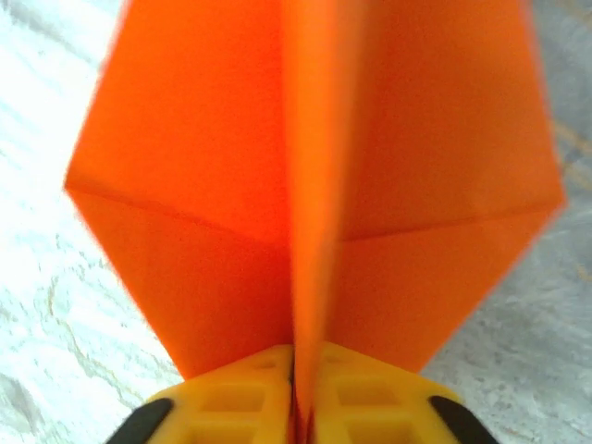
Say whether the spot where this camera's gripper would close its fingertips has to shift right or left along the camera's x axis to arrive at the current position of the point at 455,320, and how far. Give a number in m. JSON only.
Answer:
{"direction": "right", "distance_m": 0.037}

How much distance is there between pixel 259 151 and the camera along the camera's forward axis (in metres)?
0.09

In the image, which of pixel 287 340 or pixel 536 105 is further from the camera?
pixel 287 340

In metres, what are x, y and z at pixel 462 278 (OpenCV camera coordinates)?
(0.040, 0.014, 0.088)

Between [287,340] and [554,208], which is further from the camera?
[287,340]

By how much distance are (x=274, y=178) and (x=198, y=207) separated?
21 mm

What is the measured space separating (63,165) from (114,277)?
3.6 cm

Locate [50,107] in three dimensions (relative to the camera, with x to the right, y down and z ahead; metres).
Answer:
(-0.069, -0.032, 0.100)

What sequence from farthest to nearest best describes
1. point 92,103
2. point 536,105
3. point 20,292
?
point 20,292 > point 92,103 > point 536,105

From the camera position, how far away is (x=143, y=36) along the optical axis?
8.4cm

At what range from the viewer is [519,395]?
0.282ft

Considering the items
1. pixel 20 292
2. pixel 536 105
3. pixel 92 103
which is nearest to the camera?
pixel 536 105

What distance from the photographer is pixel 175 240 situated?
0.09 m

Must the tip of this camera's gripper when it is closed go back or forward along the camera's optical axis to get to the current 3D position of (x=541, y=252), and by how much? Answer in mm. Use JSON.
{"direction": "back", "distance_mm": 17}

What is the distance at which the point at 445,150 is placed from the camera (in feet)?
0.28

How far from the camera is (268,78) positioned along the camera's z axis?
0.08 meters

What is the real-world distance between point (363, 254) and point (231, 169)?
3.9 cm

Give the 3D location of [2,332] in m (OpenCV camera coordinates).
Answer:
(-0.110, 0.041, 0.133)

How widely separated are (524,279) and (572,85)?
40 millimetres

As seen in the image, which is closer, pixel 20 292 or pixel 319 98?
pixel 319 98

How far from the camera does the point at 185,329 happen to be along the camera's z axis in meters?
0.09

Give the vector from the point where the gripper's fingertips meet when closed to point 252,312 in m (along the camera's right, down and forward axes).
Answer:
(-0.013, -0.012, 0.001)

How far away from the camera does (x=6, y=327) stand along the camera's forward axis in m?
0.13

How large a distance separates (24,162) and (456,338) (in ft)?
0.43

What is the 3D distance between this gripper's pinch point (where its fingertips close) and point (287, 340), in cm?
0.6

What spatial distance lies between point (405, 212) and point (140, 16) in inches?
3.07

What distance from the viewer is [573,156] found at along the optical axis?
0.07 metres
